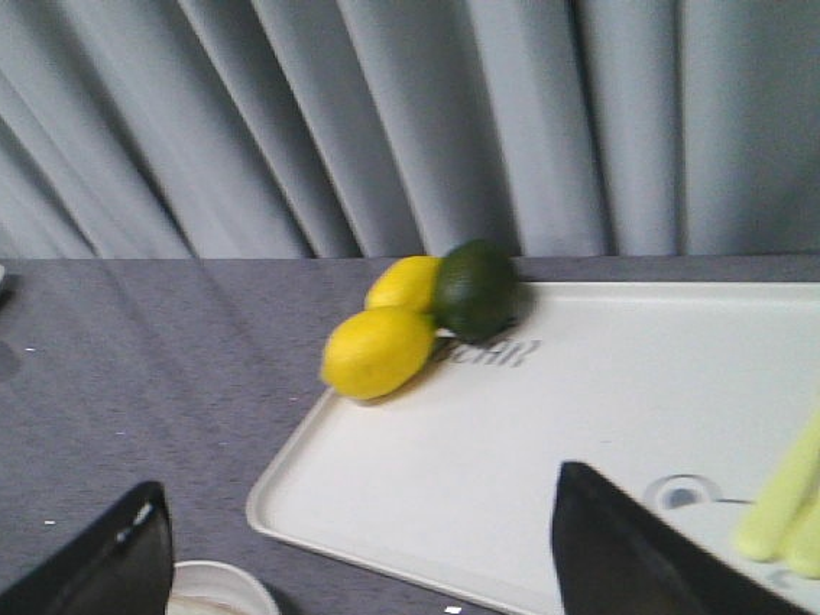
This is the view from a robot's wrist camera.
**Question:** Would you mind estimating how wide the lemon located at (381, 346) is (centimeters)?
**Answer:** 7.8

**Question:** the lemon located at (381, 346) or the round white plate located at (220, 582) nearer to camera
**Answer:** round white plate

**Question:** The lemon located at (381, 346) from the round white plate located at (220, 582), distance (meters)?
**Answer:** 0.190

